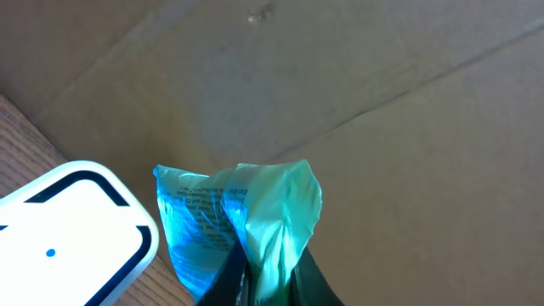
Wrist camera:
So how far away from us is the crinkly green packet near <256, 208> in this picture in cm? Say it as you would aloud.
Eight centimetres
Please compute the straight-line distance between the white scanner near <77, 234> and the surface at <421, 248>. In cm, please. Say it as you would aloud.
Twenty-eight centimetres
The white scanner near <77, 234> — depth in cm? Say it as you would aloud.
Seventeen centimetres
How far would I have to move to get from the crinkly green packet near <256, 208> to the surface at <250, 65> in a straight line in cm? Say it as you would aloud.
Sixteen centimetres
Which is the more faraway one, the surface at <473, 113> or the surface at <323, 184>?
The surface at <323, 184>
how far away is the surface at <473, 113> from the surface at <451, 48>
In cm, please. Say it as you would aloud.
Five centimetres
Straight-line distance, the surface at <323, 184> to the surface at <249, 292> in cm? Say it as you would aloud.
Eighteen centimetres
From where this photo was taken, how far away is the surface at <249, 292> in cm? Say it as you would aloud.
Seven centimetres
